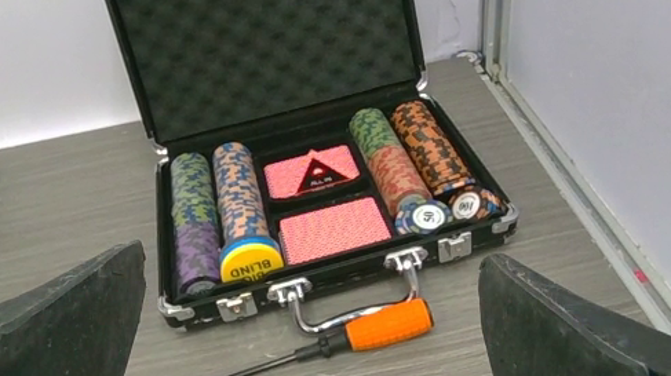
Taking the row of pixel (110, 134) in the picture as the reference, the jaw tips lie below it.
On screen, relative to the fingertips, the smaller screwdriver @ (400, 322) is lower.
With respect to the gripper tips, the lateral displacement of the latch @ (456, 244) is 4 inches to the right.
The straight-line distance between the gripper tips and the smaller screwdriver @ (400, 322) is 12 inches.
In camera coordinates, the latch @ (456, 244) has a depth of 19 inches.
